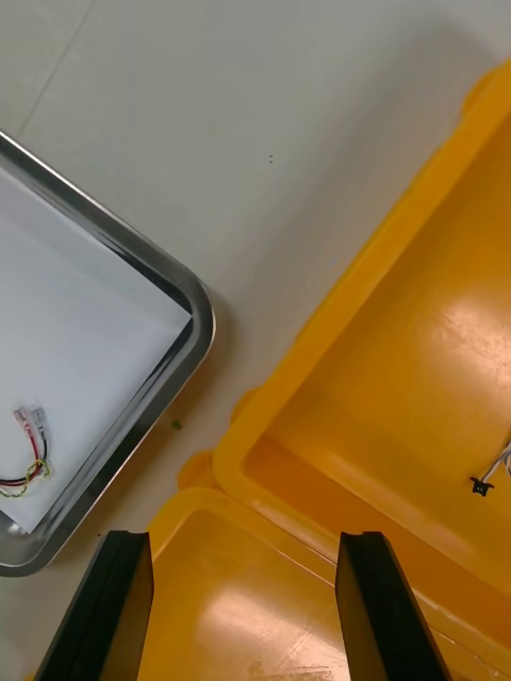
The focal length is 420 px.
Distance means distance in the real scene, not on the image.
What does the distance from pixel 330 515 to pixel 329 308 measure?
0.132 metres

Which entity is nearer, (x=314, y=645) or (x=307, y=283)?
(x=307, y=283)

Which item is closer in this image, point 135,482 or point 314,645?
point 135,482

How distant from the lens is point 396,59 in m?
0.253

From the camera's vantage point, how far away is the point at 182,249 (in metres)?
0.279

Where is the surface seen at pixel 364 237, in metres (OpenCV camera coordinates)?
(0.077, -0.067, 0.275)

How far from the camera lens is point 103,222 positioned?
24.4 cm

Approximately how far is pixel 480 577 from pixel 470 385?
0.156 meters

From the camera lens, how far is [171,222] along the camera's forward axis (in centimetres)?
27.6

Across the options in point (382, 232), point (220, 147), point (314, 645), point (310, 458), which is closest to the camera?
point (382, 232)

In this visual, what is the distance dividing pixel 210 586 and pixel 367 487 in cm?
14.6

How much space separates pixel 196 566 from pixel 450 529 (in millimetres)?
195

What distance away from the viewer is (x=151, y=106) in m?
0.261

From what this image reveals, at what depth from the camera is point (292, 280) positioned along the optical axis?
0.282m

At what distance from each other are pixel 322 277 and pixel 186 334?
98 millimetres

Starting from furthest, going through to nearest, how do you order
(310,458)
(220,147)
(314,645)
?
(314,645) > (310,458) > (220,147)

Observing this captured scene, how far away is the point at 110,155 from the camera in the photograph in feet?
0.878

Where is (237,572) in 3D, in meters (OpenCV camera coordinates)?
(-0.007, 0.180, 0.323)

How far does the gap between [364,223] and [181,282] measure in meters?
0.125

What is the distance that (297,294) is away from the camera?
11.18 inches

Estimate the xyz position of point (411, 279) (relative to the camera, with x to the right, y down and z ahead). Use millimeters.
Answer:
(109, -40, 278)

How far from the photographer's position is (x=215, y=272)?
28.2cm

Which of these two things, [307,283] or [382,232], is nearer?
[382,232]
